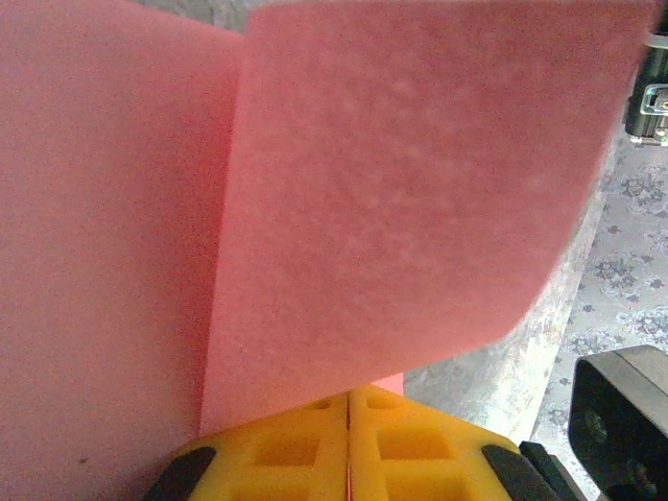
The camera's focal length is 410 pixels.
Work out whether pixel <352, 422> or pixel <264, 28> is the more distant one.

Pixel <352, 422>.

Is pixel <170, 351> less than 8 centimeters away from where the picture was taken? (Y/N)

Y.

Could you work out the distance between pixel <352, 422> and pixel <462, 428>? A rough figure will do.

Roughly 2 centimeters.

Which is closer to the camera if you compare pixel <462, 428> and pixel <568, 285>?

Pixel <462, 428>.

